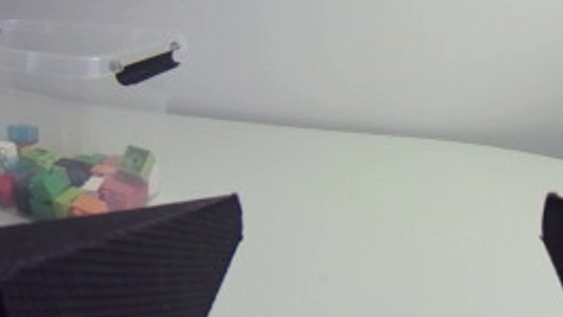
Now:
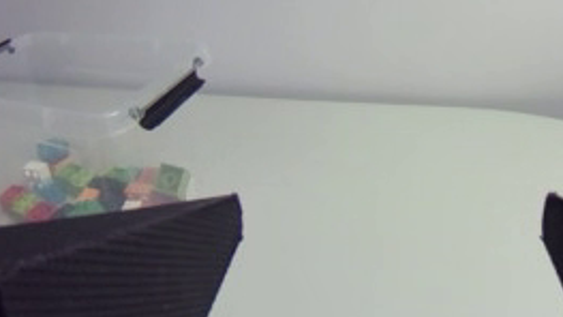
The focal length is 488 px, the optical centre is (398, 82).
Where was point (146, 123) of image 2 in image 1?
[123, 78]
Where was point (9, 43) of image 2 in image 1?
out of view
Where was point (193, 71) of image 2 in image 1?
[169, 52]
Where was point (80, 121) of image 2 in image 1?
[64, 64]
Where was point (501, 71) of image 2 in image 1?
[460, 102]
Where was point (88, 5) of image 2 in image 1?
[68, 19]
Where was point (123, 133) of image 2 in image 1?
[101, 85]
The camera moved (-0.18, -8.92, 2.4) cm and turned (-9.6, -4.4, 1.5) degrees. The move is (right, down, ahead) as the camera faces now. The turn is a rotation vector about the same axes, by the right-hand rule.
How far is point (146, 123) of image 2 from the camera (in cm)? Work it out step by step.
Same point in image 1: (123, 78)
Lens distortion: too large to triangulate
Depth by eye ≈ 34.2 cm
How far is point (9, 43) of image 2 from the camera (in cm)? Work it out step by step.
Same point in image 1: out of view, so can't triangulate
Depth by eye ≈ 44.1 cm
